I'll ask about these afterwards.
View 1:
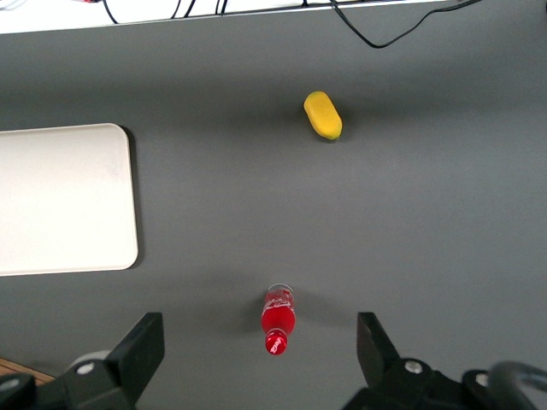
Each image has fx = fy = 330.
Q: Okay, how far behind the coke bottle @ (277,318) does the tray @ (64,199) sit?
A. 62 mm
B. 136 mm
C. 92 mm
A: B.
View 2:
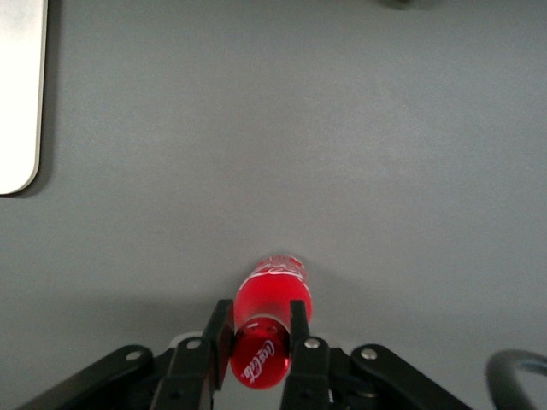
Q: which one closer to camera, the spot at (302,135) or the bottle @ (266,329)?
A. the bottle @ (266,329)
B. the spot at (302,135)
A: A.
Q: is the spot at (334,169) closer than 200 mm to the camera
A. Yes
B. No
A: B.
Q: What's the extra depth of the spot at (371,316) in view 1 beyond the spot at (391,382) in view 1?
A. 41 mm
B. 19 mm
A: A.
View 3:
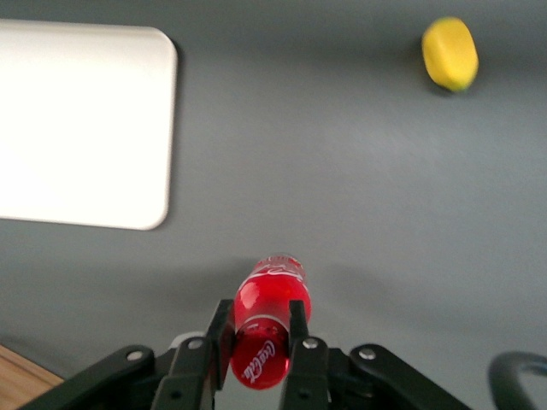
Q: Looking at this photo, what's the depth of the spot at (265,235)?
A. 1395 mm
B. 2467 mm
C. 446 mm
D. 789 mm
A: C.
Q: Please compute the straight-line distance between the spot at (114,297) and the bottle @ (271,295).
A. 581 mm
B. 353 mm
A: B.
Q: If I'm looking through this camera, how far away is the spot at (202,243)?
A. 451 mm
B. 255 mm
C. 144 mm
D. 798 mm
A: A.
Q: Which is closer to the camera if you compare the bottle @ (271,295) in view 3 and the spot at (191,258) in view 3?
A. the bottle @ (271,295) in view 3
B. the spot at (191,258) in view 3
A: A.
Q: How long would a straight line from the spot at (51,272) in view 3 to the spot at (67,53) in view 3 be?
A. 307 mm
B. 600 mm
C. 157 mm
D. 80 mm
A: A.
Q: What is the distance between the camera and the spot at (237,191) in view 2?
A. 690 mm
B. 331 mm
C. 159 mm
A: B.
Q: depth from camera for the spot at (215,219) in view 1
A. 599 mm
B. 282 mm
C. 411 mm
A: A.
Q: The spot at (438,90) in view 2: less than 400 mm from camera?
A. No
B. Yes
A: B.
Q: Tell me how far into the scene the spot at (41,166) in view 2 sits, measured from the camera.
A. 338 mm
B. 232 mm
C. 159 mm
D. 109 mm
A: A.
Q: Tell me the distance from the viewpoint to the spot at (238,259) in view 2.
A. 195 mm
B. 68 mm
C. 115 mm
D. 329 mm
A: D.
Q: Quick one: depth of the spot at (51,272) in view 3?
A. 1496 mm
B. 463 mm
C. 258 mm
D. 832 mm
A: B.
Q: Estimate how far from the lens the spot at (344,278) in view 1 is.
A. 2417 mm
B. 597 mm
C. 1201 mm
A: B.
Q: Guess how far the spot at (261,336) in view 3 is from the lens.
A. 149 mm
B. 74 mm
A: A.
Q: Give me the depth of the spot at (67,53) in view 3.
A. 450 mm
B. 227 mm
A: A.
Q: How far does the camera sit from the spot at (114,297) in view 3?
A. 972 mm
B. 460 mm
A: B.
